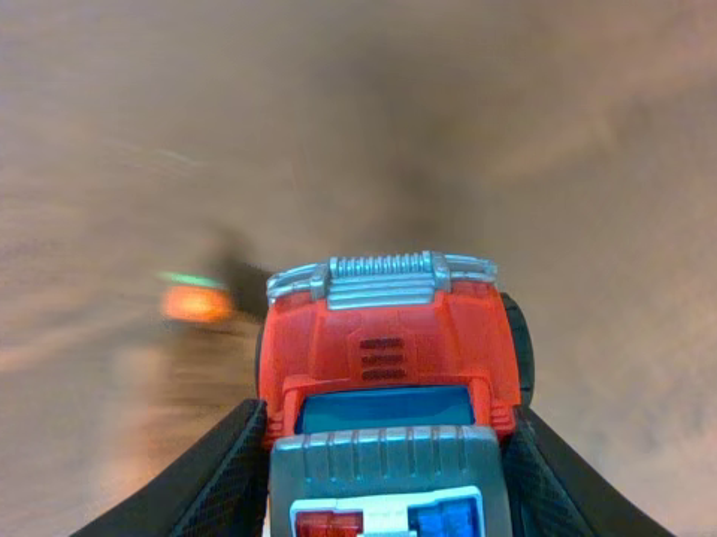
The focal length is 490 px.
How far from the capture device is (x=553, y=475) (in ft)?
0.219

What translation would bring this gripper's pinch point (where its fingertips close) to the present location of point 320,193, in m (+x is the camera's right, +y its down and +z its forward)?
(-0.028, -0.082, 0.210)

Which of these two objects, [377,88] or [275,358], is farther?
[377,88]

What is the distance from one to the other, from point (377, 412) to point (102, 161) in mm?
305

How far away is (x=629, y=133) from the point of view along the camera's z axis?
0.959 ft

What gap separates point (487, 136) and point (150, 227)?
22.0 cm

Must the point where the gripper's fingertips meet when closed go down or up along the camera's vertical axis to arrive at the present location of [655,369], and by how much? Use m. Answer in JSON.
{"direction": "down", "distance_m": 0.024}

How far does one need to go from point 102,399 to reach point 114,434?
0.023 meters

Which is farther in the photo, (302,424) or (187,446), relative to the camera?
(187,446)

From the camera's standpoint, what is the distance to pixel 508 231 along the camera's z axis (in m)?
0.290

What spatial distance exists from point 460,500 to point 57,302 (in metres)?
0.312

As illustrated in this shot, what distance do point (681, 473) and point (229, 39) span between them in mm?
385

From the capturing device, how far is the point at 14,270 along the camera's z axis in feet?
1.033

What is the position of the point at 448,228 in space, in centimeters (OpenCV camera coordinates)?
(5.5, -2.4, 29.4)

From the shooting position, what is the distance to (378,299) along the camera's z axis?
9.3 centimetres

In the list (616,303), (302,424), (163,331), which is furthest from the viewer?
(163,331)

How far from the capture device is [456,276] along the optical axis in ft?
0.311

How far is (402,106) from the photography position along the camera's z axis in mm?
308

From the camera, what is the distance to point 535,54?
0.305 metres

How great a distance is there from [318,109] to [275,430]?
10.27 inches

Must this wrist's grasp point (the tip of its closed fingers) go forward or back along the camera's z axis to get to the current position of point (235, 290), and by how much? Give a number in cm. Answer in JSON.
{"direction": "forward", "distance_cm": 20.6}

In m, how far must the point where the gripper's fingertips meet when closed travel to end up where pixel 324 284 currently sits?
0.033

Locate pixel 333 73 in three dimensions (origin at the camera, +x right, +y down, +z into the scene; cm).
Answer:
(-1.6, -12.7, 31.5)

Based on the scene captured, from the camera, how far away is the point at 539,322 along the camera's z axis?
0.922 feet

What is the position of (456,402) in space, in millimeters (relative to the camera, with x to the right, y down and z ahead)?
(17, 23, 84)

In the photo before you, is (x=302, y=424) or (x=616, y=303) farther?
(x=616, y=303)

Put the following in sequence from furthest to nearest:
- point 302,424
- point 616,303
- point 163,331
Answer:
point 163,331, point 616,303, point 302,424
